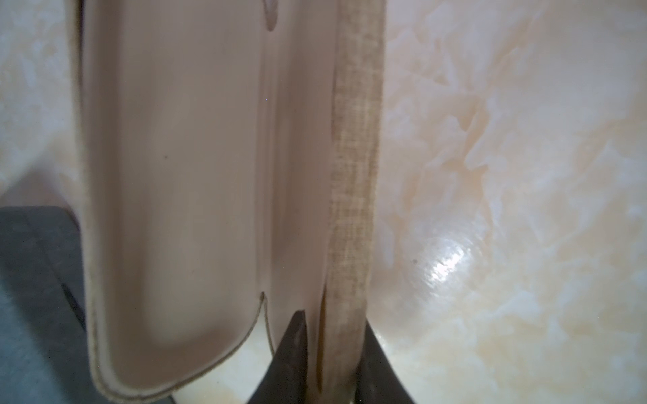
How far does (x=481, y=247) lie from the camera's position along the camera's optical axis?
106 millimetres

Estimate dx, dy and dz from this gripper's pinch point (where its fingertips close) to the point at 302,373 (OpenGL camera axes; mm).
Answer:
(-7, 2, 27)

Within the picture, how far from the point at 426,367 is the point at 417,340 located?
0.042ft

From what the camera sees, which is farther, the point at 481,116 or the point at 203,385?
the point at 203,385

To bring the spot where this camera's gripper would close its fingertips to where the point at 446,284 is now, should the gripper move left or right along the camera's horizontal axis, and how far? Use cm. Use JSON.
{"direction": "right", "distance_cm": 5.8}

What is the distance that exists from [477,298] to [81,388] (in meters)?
0.186

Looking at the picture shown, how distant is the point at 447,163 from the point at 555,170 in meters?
0.046

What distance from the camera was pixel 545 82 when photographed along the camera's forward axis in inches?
3.95

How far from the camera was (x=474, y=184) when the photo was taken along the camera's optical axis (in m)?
0.105

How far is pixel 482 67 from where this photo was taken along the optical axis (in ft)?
0.338

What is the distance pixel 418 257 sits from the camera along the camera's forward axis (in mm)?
110

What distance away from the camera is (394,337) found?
0.112 meters

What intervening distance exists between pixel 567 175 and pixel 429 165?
5.9cm

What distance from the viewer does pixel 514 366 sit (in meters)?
0.107

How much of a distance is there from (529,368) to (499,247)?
0.055 metres

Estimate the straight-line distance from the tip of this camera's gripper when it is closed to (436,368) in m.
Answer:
0.062

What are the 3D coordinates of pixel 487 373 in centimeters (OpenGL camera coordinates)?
(7.8, -7.7, -10.8)

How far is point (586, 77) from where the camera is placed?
98 millimetres

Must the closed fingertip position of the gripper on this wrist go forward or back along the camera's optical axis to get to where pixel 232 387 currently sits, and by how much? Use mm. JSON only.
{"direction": "forward", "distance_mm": 28}

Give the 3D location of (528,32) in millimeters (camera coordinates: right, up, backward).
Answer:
(91, 69, -100)

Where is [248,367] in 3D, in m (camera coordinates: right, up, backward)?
(-0.041, -0.084, -0.121)

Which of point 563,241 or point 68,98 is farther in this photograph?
point 68,98

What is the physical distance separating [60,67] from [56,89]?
0.037 feet

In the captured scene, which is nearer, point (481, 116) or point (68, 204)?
point (481, 116)

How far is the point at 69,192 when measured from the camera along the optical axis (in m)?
0.129
